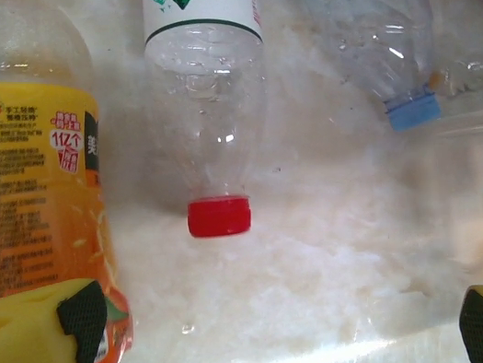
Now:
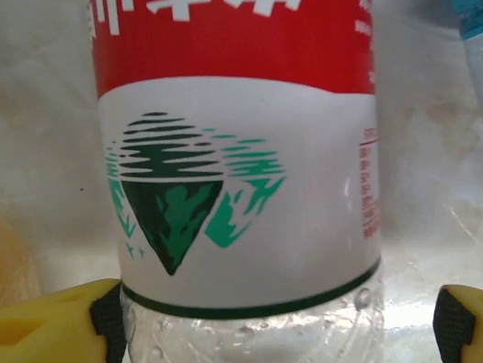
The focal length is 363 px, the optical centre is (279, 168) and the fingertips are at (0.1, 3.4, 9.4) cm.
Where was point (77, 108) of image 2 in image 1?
[109, 6]
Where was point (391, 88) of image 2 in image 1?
[272, 15]
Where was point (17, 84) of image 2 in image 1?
out of view
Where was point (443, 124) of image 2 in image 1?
[298, 33]
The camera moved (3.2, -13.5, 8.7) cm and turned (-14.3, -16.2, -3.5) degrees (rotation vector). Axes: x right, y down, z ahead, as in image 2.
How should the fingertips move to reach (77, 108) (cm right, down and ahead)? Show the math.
In image 1: (109, 6)
Lens distortion: small
With the camera's turn undone = (109, 6) rotated by (14.3, 16.2, 3.5) degrees = (220, -106)
Shift in y = -106 - 108 = -214 px
Pixels from centre = -106 - 168 = -274 px
Depth = (focal length * move down - pixels from centre * move ahead) / shift = (363 * (-13.5) - (-274) * 8.7) / (-214) = (-4900.5 - (-2383.8)) / (-214) = -2516.7 / (-214) = 11.8 cm
Right of the camera = (x - centre x) * depth / focal length = (77 - 279) * 11.8 / 363 = -6.6 cm
Down from the camera = (y - centre y) * depth / focal length = (108 - 168) * 11.8 / 363 = -2.0 cm
Offset = (right, down, depth) - fingertips = (-6.6, -2.0, 11.8) - (0.1, 3.4, 9.4) = (-6.7, -5.4, 2.4) cm
Would the fingertips close on that exact spot? no
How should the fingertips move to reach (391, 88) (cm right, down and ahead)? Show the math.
In image 1: (272, 15)
Lens distortion: small
With the camera's turn undone = (272, 15) rotated by (14.3, 16.2, 3.5) degrees = (400, -114)
Shift in y = -114 - 88 = -202 px
Pixels from centre = -114 - 168 = -282 px
Depth = (focal length * move down - pixels from centre * move ahead) / shift = (363 * (-13.5) - (-282) * 8.7) / (-202) = (-4900.5 - (-2453.4)) / (-202) = -2447.1 / (-202) = 12.1 cm
Right of the camera = (x - centre x) * depth / focal length = (391 - 279) * 12.1 / 363 = 3.7 cm
Down from the camera = (y - centre y) * depth / focal length = (88 - 168) * 12.1 / 363 = -2.7 cm
Offset = (right, down, depth) - fingertips = (3.7, -2.7, 12.1) - (0.1, 3.4, 9.4) = (3.6, -6.1, 2.7) cm
Would the fingertips close on that exact spot? no
